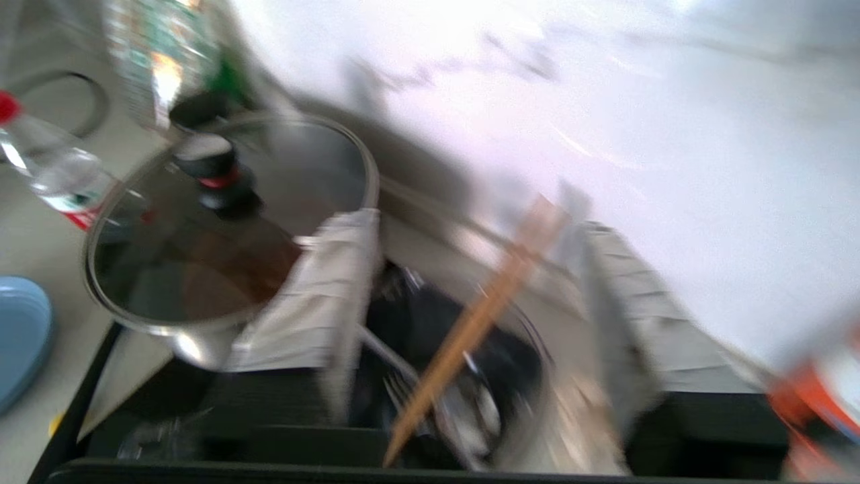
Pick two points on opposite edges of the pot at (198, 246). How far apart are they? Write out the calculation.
True span ≈ 27.3 cm
Endpoints: (124, 324), (321, 118)
Span in the image = √((321 − 124)² + (324 − 118)²) = 285 px
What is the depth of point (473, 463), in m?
0.348
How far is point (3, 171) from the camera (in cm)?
63.5
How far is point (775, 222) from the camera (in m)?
0.271
